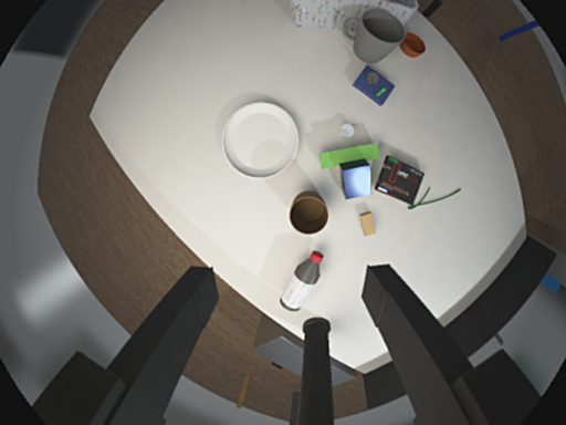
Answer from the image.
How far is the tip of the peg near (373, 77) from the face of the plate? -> 15 mm
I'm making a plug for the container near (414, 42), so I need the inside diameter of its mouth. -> 58 mm
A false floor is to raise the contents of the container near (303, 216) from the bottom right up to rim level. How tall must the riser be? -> 69 mm
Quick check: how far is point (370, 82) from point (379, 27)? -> 141 mm
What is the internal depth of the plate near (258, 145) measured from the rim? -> 15 mm
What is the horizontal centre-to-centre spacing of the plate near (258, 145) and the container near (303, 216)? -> 181 mm
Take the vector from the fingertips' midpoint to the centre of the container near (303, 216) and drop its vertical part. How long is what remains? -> 47 mm
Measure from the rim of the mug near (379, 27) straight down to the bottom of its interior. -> 107 mm
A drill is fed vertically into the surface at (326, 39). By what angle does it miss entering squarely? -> 0 deg
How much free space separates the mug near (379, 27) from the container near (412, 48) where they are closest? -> 49 mm
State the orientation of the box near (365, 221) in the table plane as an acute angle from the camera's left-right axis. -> 71 deg
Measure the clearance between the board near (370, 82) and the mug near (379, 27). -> 12 mm
